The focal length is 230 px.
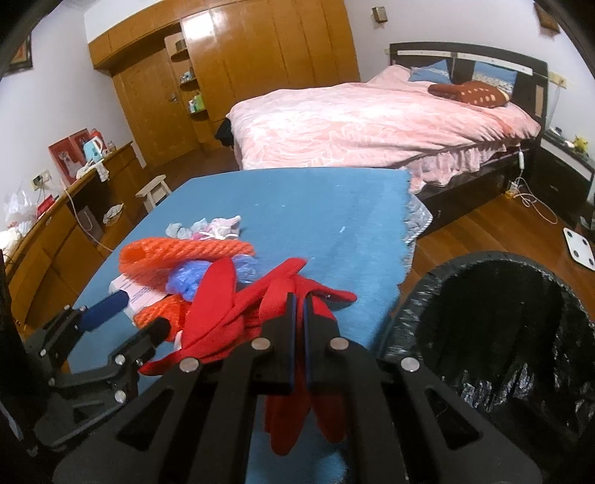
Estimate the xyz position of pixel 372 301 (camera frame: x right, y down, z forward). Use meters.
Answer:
(0.076, 0.059, 0.222)

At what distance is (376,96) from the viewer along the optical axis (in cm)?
104.6

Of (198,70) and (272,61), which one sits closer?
(198,70)

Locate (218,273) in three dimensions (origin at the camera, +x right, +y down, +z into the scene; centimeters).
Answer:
(-6.9, 2.5, 18.8)

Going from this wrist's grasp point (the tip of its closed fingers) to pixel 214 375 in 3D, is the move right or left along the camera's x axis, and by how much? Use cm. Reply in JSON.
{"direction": "left", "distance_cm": 3.0}

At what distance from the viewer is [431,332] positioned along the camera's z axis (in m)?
0.180

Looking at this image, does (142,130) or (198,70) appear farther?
(142,130)

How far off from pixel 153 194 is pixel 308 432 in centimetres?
201.0

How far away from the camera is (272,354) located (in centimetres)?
7.4

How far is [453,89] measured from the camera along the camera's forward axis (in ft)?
3.008

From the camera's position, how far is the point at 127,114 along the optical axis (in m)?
2.369

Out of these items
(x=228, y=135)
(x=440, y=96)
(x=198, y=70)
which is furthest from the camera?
(x=198, y=70)

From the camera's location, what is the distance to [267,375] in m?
0.065

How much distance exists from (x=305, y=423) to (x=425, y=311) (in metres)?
0.138

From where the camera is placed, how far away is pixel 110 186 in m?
1.272

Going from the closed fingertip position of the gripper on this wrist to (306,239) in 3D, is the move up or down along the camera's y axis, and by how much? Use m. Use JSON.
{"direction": "up", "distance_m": 0.042}

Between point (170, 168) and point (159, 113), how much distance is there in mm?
960

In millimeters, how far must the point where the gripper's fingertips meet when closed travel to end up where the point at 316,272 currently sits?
135

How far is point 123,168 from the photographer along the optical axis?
1516mm

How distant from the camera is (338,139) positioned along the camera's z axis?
0.620 metres

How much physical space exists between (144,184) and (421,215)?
93.77 inches

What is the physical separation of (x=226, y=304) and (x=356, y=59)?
3.762m

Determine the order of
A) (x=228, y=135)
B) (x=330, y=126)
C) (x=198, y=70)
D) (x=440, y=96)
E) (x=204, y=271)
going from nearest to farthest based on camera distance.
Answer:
(x=204, y=271) < (x=330, y=126) < (x=440, y=96) < (x=228, y=135) < (x=198, y=70)

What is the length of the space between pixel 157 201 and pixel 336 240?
190.4 cm

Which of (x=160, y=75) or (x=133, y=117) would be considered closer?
(x=160, y=75)

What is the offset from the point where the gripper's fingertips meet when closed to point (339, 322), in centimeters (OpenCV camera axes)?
(3.9, 4.0, 8.3)

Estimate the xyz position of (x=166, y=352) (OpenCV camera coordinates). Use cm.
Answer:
(-15.3, 12.5, 21.1)
